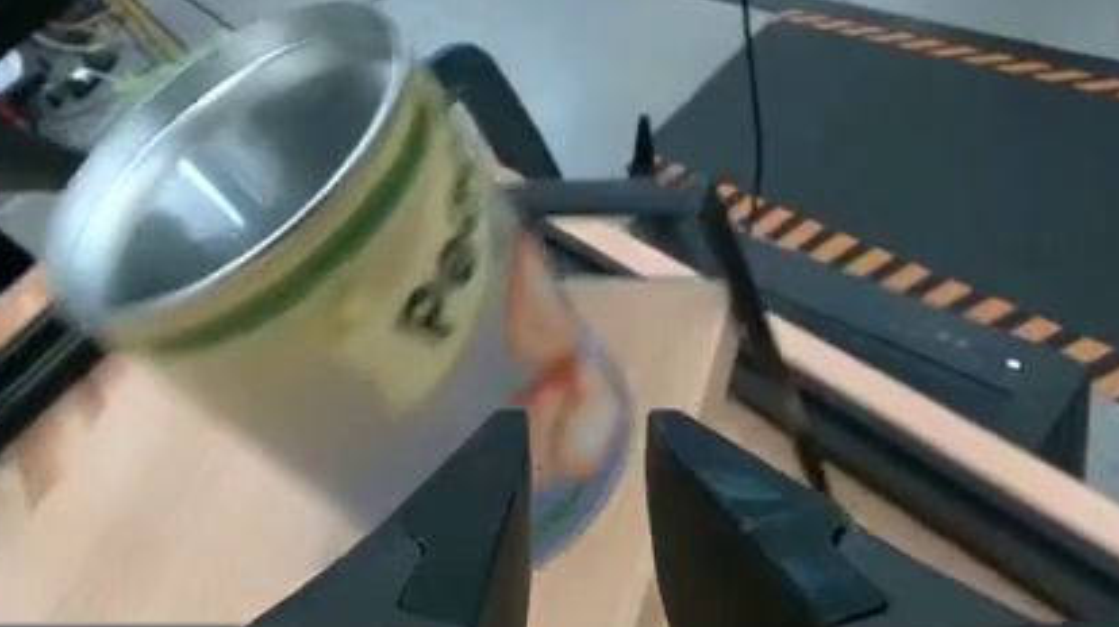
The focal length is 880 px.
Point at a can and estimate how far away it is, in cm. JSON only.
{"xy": [295, 255], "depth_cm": 11.7}
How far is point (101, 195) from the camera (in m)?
0.14
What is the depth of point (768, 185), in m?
1.57
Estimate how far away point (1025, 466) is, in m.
0.28
